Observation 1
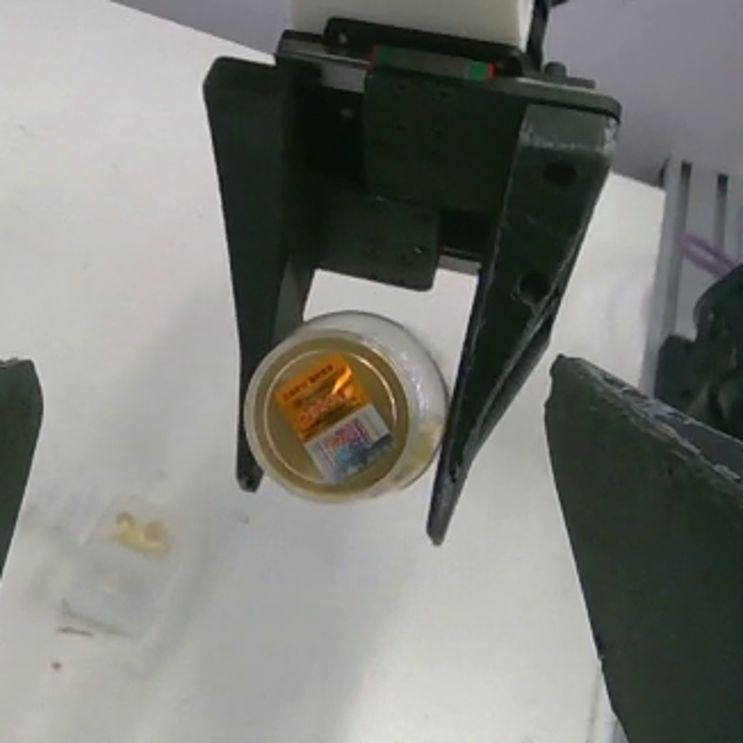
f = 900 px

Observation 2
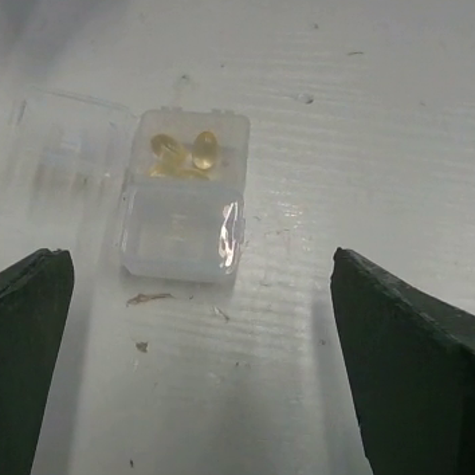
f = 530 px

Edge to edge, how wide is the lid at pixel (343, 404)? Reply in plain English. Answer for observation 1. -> Roughly 37 mm.
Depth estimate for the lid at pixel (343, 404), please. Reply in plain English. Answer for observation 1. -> The depth is 204 mm.
